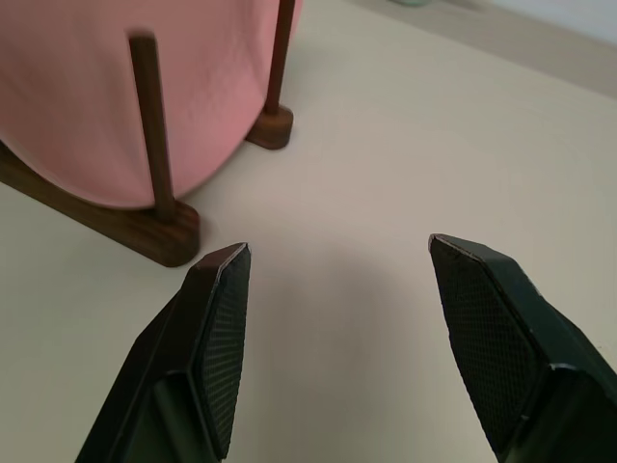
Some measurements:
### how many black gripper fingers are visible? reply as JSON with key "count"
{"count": 2}

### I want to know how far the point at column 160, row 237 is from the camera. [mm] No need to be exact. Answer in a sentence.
The point at column 160, row 237 has a depth from the camera of 161 millimetres.

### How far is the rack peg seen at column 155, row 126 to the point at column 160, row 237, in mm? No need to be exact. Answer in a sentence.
The distance from the rack peg seen at column 155, row 126 to the point at column 160, row 237 is 54 millimetres.

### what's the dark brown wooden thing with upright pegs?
A wooden rack

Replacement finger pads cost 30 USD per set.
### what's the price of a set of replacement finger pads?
A set of replacement finger pads costs 30 USD.

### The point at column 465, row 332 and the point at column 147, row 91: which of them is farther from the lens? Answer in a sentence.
Between the point at column 465, row 332 and the point at column 147, row 91, the one lying at greater depth is the point at column 147, row 91.

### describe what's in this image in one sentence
A wrist camera view of two black gripper fingers open over a pale tabletop, with a pink rounded object held in a dark wooden rack at the upper left.

